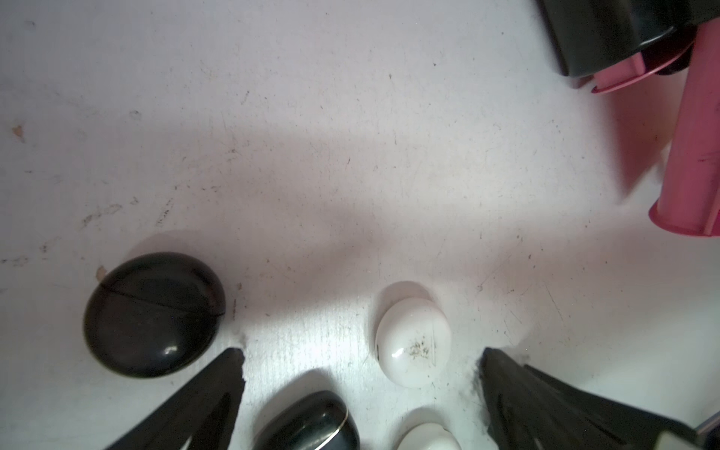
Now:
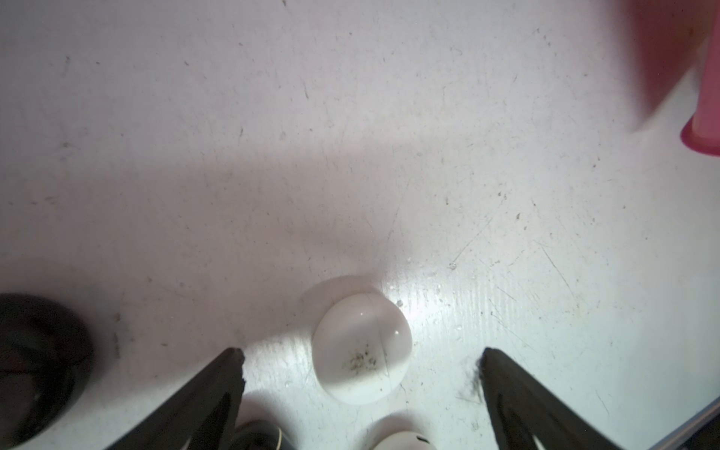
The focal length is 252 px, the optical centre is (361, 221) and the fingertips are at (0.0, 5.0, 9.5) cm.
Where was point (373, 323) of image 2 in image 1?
[429, 320]
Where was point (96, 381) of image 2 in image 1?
[220, 336]
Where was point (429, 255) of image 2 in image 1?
[464, 276]
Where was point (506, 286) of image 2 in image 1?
[517, 312]
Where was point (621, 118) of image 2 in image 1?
[606, 193]
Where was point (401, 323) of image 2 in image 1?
[446, 326]
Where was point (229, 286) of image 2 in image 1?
[321, 275]
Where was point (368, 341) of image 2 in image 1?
[424, 333]
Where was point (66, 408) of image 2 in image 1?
[207, 349]
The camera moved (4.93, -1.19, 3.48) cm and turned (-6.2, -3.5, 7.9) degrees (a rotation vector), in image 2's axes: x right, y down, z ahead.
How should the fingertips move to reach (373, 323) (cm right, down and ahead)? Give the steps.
Match in image 1: (429, 320)
Lens distortion: small
Without the rotation = (429, 320) rotated by (6.2, 3.5, -7.9) degrees = (454, 280)
Disparity in x = 454 − 373 = 81 px
Pixels from centre = 454 − 361 = 93 px
Depth = (focal length × move right − pixels from centre × move ahead) / disparity = (252 × 4.93 − 93 × 3.48) / 81 = (1242.36 − 323.64) / 81 = 918.72 / 81 = 11.3 cm
Right of the camera ≈ 0.5 cm
Down from the camera ≈ 4.3 cm
From the fingertips = (right, down, depth) − fingertips = (0.5, 4.3, 11.3) − (0.0, 5.0, 9.5) = (0.5, -0.7, 1.8) cm
Would closing now pinch that exact spot? no
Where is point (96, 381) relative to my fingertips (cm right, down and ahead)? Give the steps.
Match in image 1: (220, 336)
Lens distortion: small
Without the rotation = (220, 336) rotated by (6.2, 3.5, -7.9) degrees = (259, 317)
Disparity in x = 259 − 96 = 163 px
Pixels from centre = 259 − 361 = -102 px
Depth = (focal length × move right − pixels from centre × move ahead) / disparity = (252 × 4.93 − (-102) × 3.48) / 163 = (1242.36 − (-354.96)) / 163 = 1597.32 / 163 = 9.8 cm
Right of the camera ≈ -10.4 cm
Down from the camera ≈ 5.9 cm
From the fingertips = (right, down, depth) − fingertips = (-10.4, 5.9, 9.8) − (0.0, 5.0, 9.5) = (-10.4, 0.9, 0.3) cm
Would closing now pinch that exact spot? no
